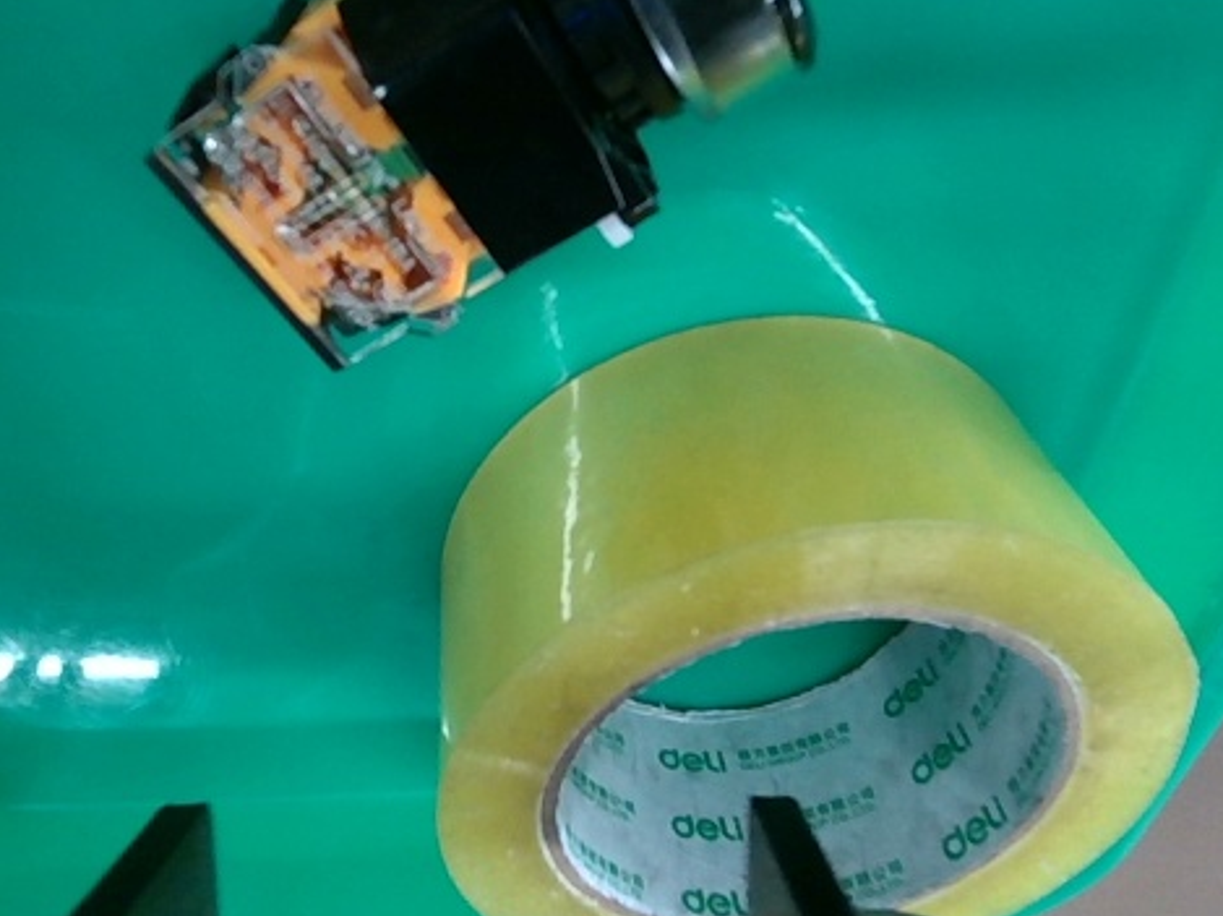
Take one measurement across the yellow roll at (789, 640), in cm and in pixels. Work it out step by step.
Physical size ≈ 9.4 cm
Endpoints: (443, 722), (1128, 561)
Size in the image = √((1128 − 443)² + (722 − 561)²) = 704 px
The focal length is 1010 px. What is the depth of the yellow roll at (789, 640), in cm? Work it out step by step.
Distance from the camera = focal length × physical size / size in the image = 1010 × 9.4 / 704 = 13.5 cm
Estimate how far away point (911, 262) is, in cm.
14.8
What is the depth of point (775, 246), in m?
0.145
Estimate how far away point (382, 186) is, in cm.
10.8
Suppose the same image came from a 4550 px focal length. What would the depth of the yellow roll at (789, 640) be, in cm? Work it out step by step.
Distance from the camera = focal length × physical size / size in the image = 4550 × 9.4 / 704 = 60.8 cm
